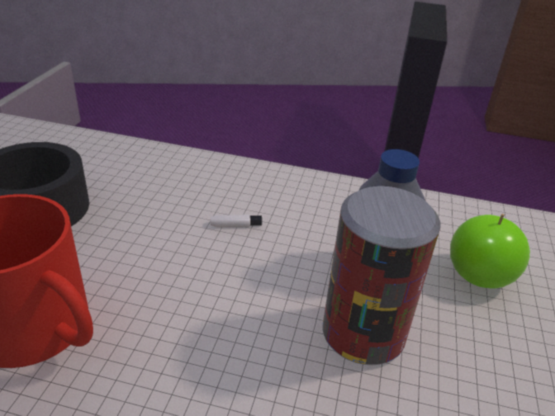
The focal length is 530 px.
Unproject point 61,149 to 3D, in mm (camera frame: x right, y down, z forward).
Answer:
(-214, -58, 530)

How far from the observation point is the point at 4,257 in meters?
0.419

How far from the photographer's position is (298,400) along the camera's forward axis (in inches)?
14.58

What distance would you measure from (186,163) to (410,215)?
0.334m

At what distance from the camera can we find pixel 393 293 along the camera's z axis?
0.350 meters

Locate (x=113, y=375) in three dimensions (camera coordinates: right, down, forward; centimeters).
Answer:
(-11.6, 11.9, 37.9)

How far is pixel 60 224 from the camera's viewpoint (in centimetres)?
39.7

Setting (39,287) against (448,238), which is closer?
(39,287)

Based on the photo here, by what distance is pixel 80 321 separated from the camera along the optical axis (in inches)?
13.57

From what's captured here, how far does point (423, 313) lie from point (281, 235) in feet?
0.498

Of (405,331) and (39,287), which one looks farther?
(405,331)

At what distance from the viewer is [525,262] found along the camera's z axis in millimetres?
445

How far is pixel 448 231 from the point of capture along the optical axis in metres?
0.538

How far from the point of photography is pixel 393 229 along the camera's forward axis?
334 millimetres

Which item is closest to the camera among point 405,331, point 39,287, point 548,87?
point 39,287

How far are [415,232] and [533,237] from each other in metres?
0.269
